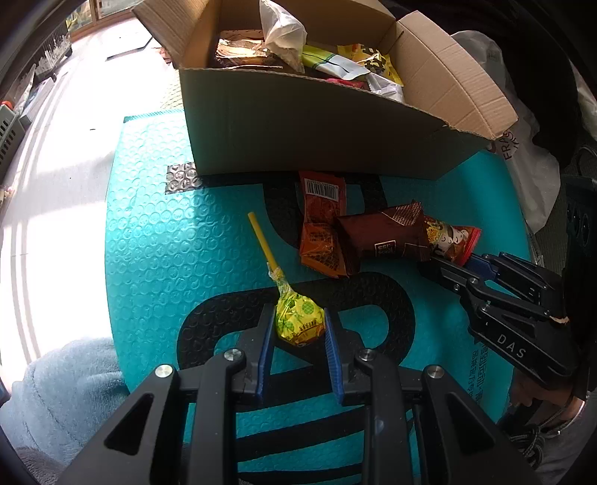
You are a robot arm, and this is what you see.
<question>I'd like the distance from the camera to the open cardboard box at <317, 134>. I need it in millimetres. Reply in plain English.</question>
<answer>The camera is separated from the open cardboard box at <317, 134> by 115 millimetres.</answer>
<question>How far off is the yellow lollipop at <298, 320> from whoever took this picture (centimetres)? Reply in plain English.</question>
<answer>From the lens, the yellow lollipop at <298, 320> is about 10.6 centimetres away.</answer>
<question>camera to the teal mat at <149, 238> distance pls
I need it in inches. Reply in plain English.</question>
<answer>The teal mat at <149, 238> lies at roughly 4.9 inches from the camera.</answer>
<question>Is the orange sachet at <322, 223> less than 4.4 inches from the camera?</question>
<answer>No.</answer>
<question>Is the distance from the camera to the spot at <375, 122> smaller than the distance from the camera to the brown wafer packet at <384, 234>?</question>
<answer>Yes.</answer>
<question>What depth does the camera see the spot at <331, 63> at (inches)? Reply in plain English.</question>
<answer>Along the camera's viewing axis, the spot at <331, 63> is 6.9 inches out.</answer>
